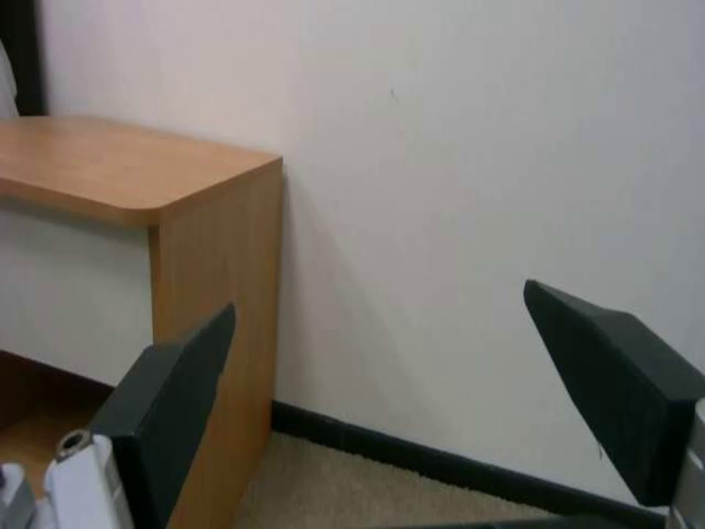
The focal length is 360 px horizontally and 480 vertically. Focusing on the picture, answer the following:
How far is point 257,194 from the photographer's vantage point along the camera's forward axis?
0.530 m

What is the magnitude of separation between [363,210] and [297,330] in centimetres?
22.9

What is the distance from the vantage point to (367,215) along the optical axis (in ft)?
2.073

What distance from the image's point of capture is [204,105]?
64.4cm

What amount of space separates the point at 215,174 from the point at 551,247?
1.707 ft

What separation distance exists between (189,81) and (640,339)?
0.710m

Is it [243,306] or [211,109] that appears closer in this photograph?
[243,306]

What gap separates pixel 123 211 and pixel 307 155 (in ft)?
1.169

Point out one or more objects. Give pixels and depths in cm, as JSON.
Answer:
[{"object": "table", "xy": [111, 166], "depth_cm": 42.1}]

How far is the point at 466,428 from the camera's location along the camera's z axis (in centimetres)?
69.4

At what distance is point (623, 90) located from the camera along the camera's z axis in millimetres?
512

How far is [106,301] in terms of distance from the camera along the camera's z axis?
36.4cm

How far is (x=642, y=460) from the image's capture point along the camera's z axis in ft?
0.258

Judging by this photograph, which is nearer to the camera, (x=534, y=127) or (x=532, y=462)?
(x=534, y=127)

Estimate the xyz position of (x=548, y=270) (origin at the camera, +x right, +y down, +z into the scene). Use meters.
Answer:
(0.327, 0.004, 0.592)

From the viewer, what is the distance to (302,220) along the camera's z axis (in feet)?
2.160

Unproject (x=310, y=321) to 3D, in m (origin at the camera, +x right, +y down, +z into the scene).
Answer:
(-0.081, 0.080, 0.705)

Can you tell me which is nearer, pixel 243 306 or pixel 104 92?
pixel 243 306
